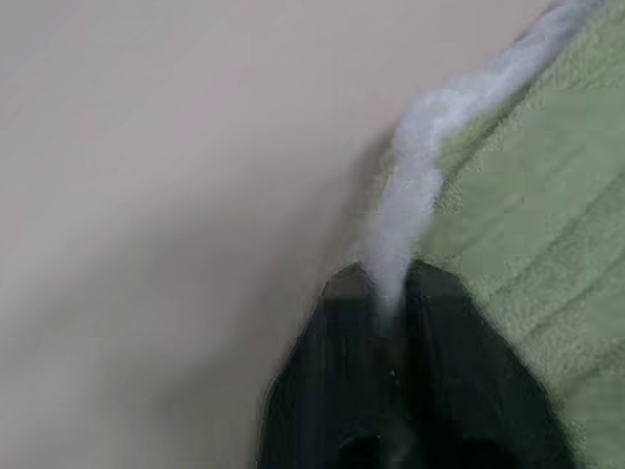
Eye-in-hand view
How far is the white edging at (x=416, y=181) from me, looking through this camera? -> 9.8 cm.
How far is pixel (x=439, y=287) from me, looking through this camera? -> 7.7 cm.
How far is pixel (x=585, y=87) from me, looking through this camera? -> 9.6 cm.
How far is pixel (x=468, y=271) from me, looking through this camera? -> 9.3 cm.
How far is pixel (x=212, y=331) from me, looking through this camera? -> 12.1 cm.
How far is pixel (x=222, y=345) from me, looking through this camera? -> 11.8 cm.
